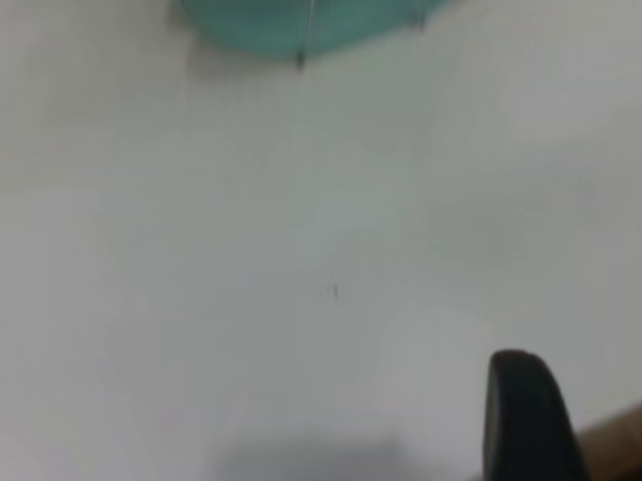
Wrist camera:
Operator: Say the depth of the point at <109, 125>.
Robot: 53.7 cm
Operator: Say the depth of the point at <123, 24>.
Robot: 55.0 cm
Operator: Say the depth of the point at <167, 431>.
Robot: 50.0 cm
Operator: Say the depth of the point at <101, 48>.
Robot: 54.6 cm
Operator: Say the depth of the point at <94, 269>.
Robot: 51.9 cm
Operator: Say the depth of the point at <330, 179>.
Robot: 52.8 cm
